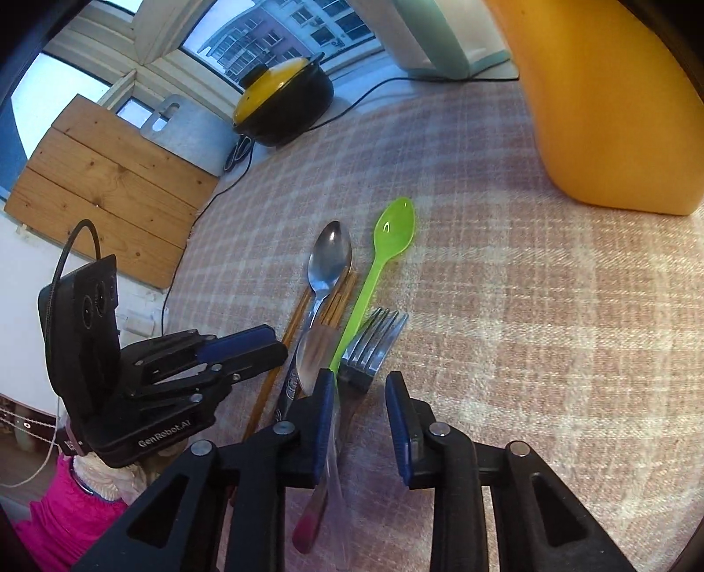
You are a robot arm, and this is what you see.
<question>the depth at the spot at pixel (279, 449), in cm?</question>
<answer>Around 6.8 cm.</answer>
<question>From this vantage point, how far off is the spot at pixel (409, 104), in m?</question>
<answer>About 0.207 m from the camera.</answer>
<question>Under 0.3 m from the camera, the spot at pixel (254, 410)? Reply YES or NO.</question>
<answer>YES</answer>
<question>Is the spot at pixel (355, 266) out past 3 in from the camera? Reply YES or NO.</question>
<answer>YES</answer>
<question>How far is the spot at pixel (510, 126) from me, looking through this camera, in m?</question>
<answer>That's 0.137 m.</answer>
